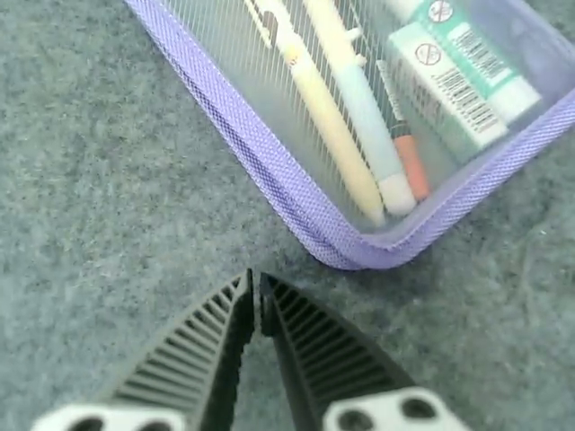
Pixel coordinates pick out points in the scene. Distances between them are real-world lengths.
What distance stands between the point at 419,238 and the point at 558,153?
94 mm

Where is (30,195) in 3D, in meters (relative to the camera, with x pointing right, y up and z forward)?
(-0.095, 0.008, 0.152)

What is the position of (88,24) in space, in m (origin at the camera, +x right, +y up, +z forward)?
(-0.083, 0.081, 0.172)

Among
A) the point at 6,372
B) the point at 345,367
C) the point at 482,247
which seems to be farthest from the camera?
the point at 482,247

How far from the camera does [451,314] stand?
15.6 centimetres

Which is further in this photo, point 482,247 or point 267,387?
point 482,247

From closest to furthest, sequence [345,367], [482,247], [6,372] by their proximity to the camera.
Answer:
[345,367]
[6,372]
[482,247]

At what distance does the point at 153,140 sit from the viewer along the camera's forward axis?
0.530 ft

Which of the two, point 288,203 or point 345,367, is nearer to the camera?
point 345,367

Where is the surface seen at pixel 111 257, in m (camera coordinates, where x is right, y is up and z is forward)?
(-0.064, -0.015, 0.149)

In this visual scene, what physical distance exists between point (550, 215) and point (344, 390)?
0.451ft

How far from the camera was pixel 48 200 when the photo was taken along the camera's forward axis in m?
0.152

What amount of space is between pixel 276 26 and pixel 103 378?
0.157 meters

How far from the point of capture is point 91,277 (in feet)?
0.480

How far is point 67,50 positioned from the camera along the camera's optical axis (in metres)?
0.168

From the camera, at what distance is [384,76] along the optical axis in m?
0.176

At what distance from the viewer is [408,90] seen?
0.176 metres

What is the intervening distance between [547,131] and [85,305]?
0.574 ft

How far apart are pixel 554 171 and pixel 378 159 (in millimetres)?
81

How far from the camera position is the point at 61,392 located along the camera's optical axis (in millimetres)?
136

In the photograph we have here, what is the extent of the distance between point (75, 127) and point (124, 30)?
1.88 inches

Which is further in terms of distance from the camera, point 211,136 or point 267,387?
point 211,136

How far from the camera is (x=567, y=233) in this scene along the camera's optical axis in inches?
6.64
